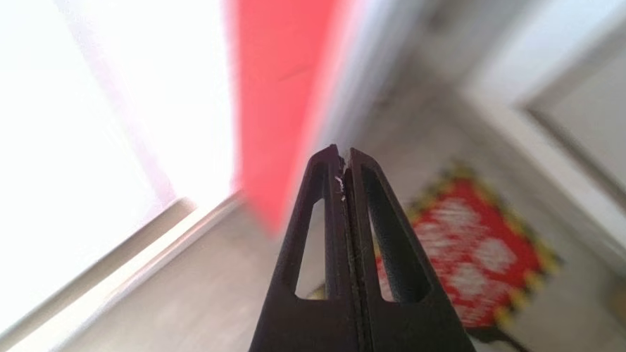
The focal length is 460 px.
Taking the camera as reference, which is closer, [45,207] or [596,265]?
[45,207]

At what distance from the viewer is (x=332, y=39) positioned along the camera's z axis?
41.0cm

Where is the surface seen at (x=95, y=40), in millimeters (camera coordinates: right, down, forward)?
(-216, -135, 455)

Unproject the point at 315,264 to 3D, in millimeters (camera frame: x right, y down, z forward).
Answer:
(6, 221, 1161)

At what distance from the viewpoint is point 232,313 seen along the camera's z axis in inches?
44.66

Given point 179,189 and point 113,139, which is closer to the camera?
point 113,139

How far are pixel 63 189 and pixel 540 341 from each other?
4.075 feet

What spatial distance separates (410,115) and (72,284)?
1018mm

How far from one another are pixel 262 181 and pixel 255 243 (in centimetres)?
37.1

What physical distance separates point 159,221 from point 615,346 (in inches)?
50.14

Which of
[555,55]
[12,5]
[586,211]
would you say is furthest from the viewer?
[586,211]

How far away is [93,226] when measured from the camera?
0.727 meters

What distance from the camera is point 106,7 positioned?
17.05 inches

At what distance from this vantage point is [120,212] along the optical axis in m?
0.760

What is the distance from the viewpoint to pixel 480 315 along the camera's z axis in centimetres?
125.4

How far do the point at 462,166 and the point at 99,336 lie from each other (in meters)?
1.079

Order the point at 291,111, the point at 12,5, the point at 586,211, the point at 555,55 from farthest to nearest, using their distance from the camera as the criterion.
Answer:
the point at 586,211
the point at 555,55
the point at 291,111
the point at 12,5

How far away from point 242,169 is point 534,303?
3.022 feet

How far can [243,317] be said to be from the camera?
44.60 inches

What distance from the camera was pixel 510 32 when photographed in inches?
41.56

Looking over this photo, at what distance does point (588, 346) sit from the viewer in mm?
1285

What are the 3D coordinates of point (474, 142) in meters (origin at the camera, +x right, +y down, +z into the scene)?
(0.487, -0.102, 1.408)

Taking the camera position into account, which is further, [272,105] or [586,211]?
[586,211]
